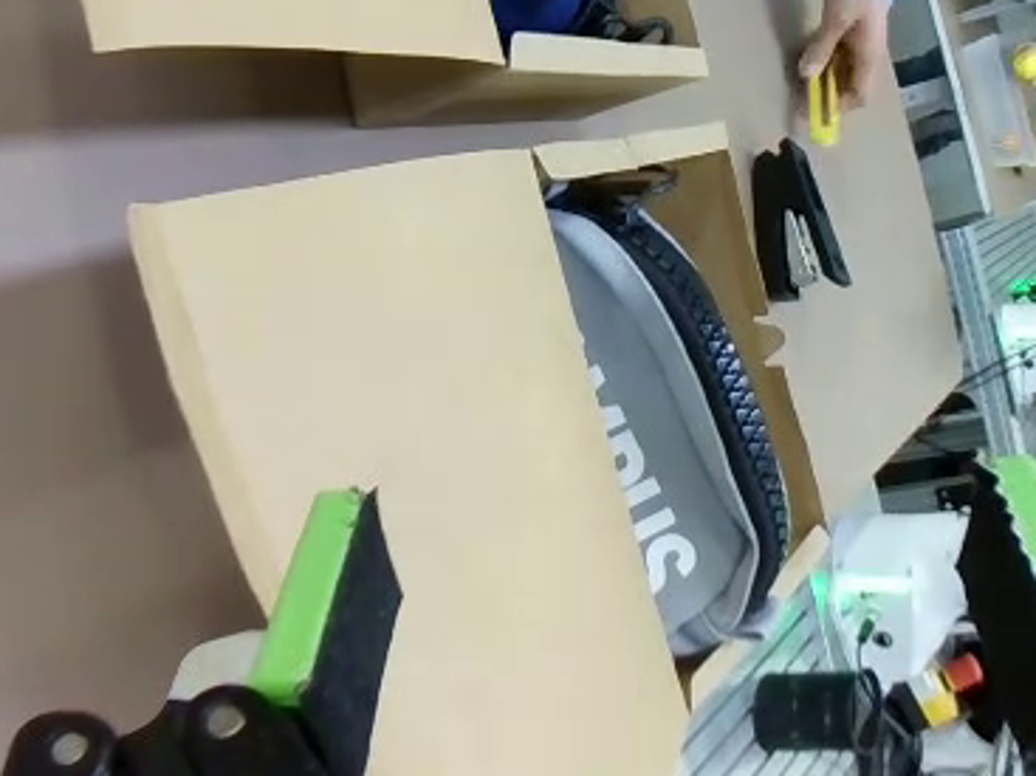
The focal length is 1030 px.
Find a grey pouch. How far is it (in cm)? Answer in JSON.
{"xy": [701, 478], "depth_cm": 42.1}
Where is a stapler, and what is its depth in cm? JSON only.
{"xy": [794, 238], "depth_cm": 80.8}
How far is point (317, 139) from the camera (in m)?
0.412
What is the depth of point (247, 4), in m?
0.267
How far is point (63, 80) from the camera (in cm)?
31.6
